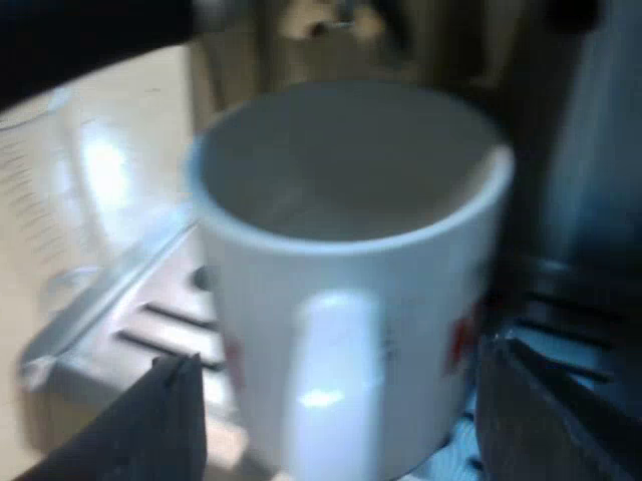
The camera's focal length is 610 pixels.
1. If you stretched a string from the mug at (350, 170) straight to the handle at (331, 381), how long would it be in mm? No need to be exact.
Around 90 mm.
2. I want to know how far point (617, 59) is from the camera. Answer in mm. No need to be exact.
Around 193 mm.
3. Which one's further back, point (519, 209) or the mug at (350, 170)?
Point (519, 209).
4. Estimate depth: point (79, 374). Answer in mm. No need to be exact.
Around 228 mm.
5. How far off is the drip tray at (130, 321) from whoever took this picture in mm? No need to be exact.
Around 244 mm.
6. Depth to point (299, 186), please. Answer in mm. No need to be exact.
Around 192 mm.
